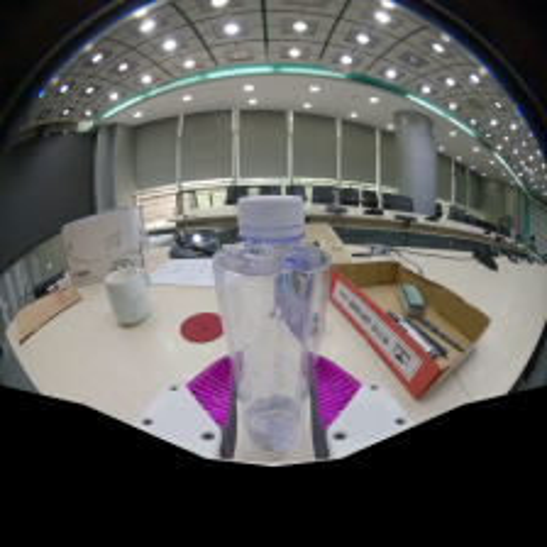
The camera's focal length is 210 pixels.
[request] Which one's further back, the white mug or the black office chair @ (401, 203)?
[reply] black office chair
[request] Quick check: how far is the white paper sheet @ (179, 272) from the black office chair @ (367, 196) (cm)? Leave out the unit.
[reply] 591.9
